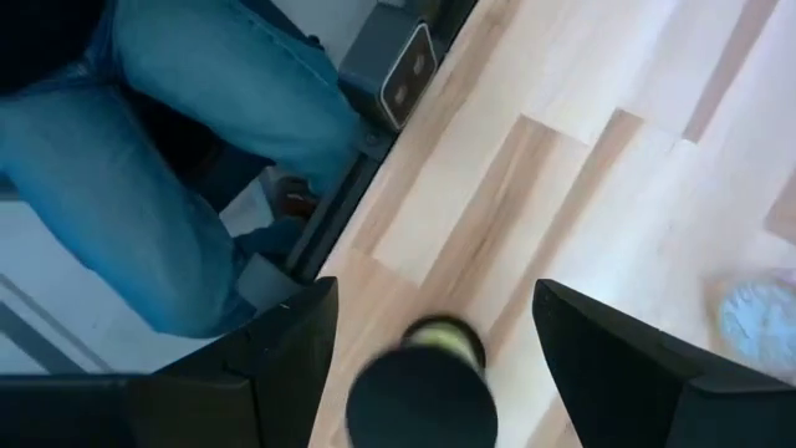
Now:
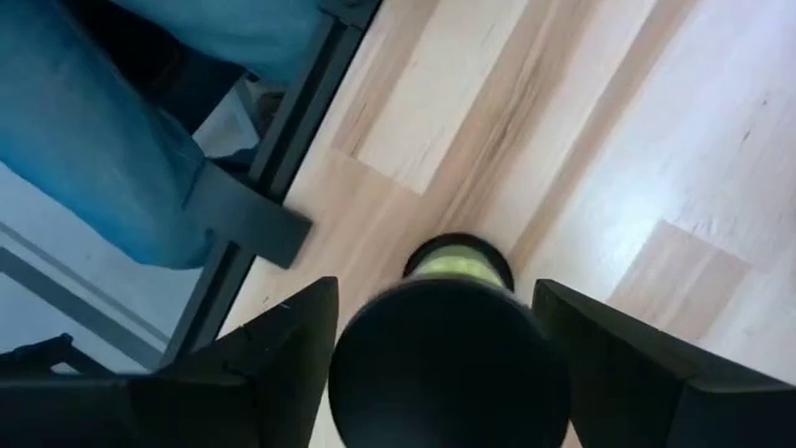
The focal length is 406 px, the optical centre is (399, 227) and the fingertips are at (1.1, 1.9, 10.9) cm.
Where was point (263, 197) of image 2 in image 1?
[295, 282]
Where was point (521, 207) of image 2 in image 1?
[496, 299]
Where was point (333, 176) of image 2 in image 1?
[352, 269]
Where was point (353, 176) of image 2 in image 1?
[367, 270]
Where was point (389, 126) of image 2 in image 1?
[397, 233]
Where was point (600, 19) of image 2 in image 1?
[550, 164]
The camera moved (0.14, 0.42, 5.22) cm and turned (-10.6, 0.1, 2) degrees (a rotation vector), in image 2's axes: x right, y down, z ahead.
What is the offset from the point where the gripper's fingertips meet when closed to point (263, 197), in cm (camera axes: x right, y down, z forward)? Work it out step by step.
In image 1: (295, 282)
Lens distortion: small
Corrected for the turn = (295, 282) rotated by (10.6, -0.1, -2) degrees = (296, 210)
Parallax in x = 296 - 263 = 33 px
Pixels from centre = 296 - 399 = -103 px
Depth = (focal length · move right - pixels from centre · move ahead) / parallax = (406 · 0.14 - (-103) · 5.22) / 33 = (56.84 - (-537.66)) / 33 = 594.5 / 33 = 18.0 cm
Right of the camera = (x - centre x) · depth / focal length = (263 - 399) · 18.0 / 406 = -6.0 cm
Down from the camera = (y - centre y) · depth / focal length = (197 - 227) · 18.0 / 406 = -1.3 cm
Offset = (right, down, depth) - fingertips = (-6.0, -1.3, 18.0) - (1.1, 1.9, 10.9) = (-7.1, -3.2, 7.1) cm
Between the fingers? no
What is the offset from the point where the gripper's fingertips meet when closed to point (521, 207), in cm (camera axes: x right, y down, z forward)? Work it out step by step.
In image 1: (496, 299)
Lens distortion: small
Corrected for the turn = (496, 299) rotated by (10.6, -0.1, -2) degrees = (495, 220)
Parallax in x = 495 - 521 = -26 px
Pixels from centre = 495 - 399 = 96 px
Depth = (focal length · move right - pixels from centre · move ahead) / parallax = (406 · 0.14 - 96 · 5.22) / (-26) = (56.84 - 501.12) / (-26) = -444.28 / (-26) = 17.1 cm
Right of the camera = (x - centre x) · depth / focal length = (521 - 399) · 17.1 / 406 = 5.1 cm
Down from the camera = (y - centre y) · depth / focal length = (207 - 227) · 17.1 / 406 = -0.8 cm
Offset = (right, down, depth) - fingertips = (5.1, -0.8, 17.1) - (1.1, 1.9, 10.9) = (4.0, -2.7, 6.2) cm
Between the fingers? no
